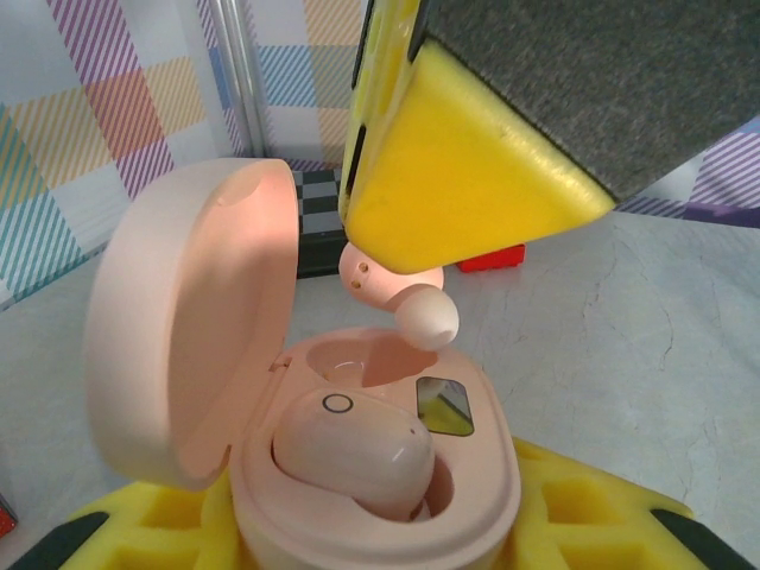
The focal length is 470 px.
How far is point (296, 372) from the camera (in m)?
0.081
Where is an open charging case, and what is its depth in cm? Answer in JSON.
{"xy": [481, 500], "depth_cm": 5.6}
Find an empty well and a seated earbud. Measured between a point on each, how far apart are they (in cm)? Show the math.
Empty well: at (346, 358), depth ~ 9.2 cm
Seated earbud: at (350, 456), depth ~ 5.5 cm
Gap in the image plane ~ 0.7 cm
Depth gap = 9.2 - 5.5 = 3.7 cm
Straight-line distance = sqrt(gap in the image plane**2 + depth gap**2) = sqrt(0.7**2 + 3.7**2) = 3.8 cm
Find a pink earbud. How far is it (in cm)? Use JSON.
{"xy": [422, 314], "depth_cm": 8.9}
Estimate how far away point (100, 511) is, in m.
0.061
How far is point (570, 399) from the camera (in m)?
0.329
